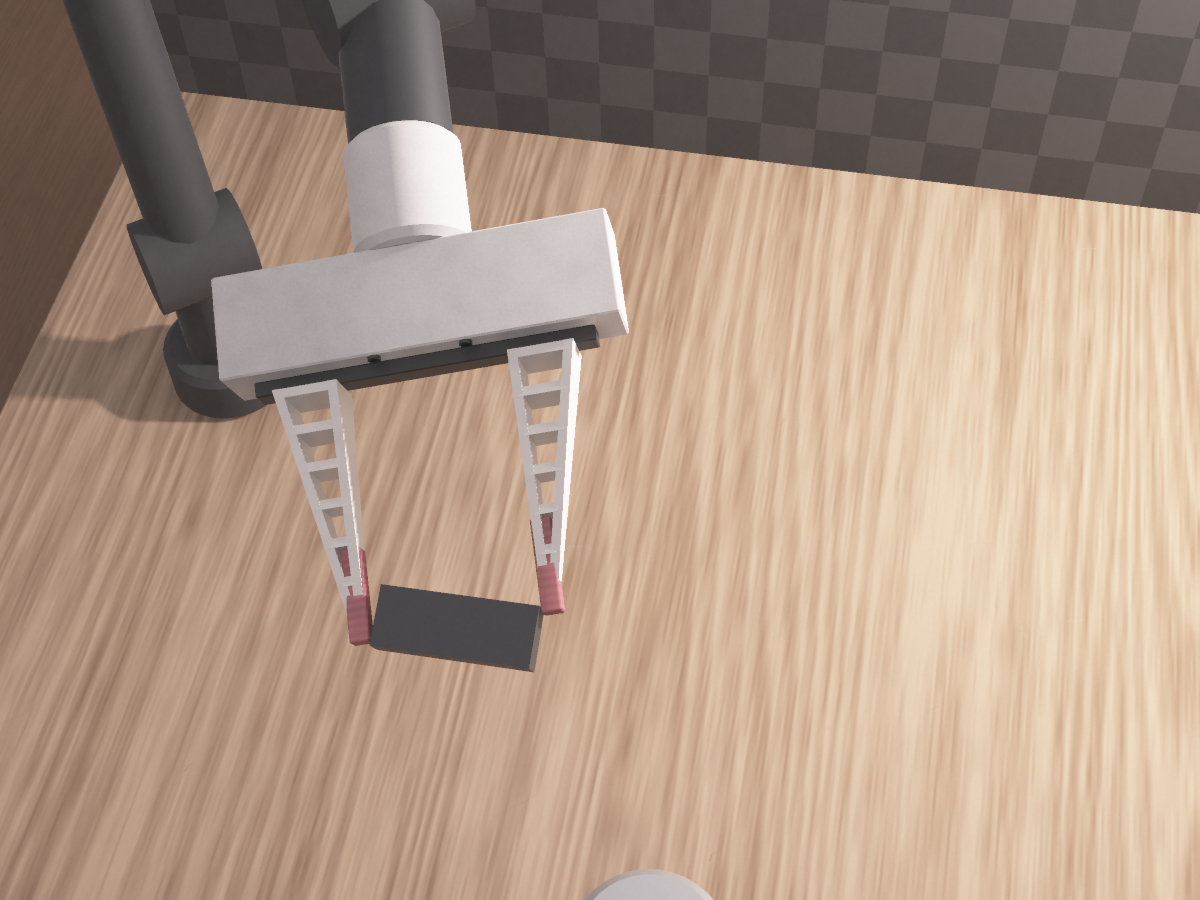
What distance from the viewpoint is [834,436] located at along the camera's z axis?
1.004m

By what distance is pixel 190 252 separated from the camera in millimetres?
926

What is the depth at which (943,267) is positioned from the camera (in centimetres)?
107.7

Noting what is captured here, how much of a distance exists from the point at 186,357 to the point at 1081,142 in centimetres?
54.6

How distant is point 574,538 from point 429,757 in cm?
14.9

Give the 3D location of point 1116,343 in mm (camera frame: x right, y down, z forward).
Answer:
(303, -62, 1040)

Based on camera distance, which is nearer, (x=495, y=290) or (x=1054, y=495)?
(x=495, y=290)

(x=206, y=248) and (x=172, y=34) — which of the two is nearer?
(x=206, y=248)

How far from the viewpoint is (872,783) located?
0.879 metres

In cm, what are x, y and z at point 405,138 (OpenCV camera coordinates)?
(-7.1, -11.4, 64.9)

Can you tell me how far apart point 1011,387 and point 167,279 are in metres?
0.476

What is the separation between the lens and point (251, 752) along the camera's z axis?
0.896 meters

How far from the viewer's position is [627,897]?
720mm

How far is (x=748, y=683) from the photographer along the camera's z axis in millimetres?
914

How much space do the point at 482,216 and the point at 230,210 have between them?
215 millimetres

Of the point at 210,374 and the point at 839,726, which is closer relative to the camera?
the point at 839,726

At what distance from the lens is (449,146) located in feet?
2.160
